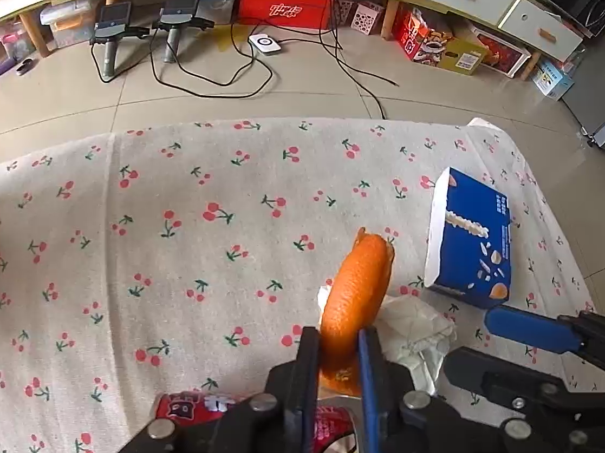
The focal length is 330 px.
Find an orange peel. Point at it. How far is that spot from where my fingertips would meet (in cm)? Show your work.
Where the fingertips would meet: pixel (337, 341), depth ≈ 13.1 cm
Orange peel: pixel (355, 301), depth ≈ 12.3 cm
Forward = object depth - fingertip depth = 12.3 - 13.1 = -0.8 cm
Right of the fingertips ≈ 0.7 cm
Down from the fingertips ≈ -1.7 cm
Straight-line distance = √(forward² + right² + down²) = √((-0.8)² + 0.7² + (-1.7)²) = 2.0 cm
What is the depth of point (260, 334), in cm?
17.0
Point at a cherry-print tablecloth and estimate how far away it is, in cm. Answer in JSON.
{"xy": [163, 239], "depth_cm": 17.1}
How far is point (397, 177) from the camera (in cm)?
24.2
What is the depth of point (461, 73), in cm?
101.5
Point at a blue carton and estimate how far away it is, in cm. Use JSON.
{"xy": [472, 239], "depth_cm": 20.9}
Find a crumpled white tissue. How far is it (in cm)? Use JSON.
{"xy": [415, 331], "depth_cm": 14.8}
